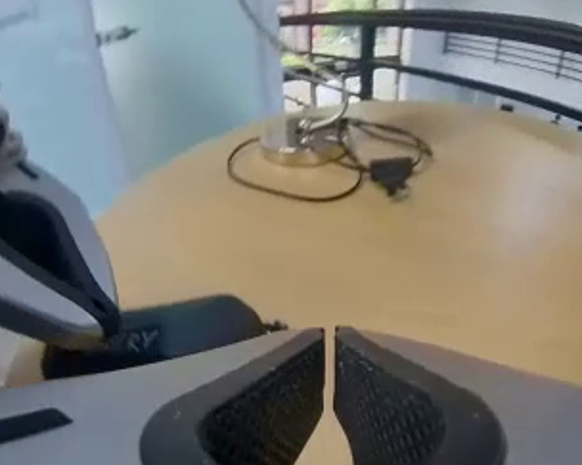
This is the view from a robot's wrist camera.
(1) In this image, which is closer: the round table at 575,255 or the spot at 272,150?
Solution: The round table at 575,255.
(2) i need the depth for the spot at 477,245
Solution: 25.9 cm.
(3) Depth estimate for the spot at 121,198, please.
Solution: 40.8 cm.
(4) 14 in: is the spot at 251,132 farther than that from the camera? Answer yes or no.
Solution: Yes.
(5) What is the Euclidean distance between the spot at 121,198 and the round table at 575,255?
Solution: 58.3 cm.
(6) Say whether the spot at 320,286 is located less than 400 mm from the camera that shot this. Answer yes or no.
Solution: Yes.
